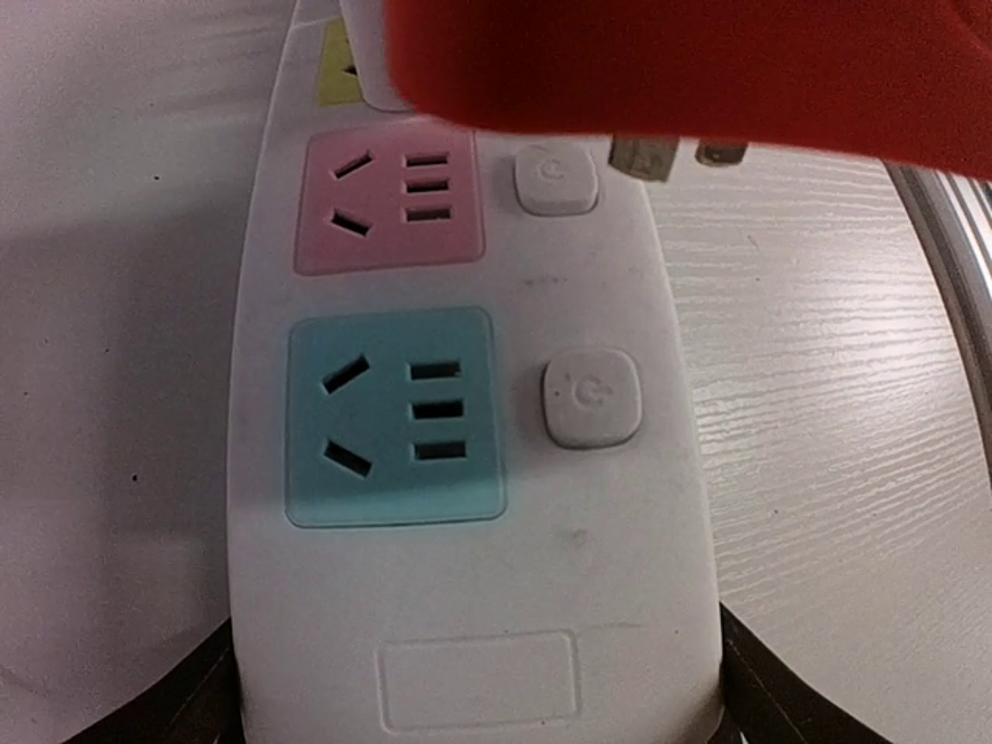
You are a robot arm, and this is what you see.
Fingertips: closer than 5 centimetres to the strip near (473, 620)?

Yes

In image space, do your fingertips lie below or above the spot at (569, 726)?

Above

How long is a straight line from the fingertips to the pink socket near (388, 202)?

83 millimetres

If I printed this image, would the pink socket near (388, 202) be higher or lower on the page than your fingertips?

Higher

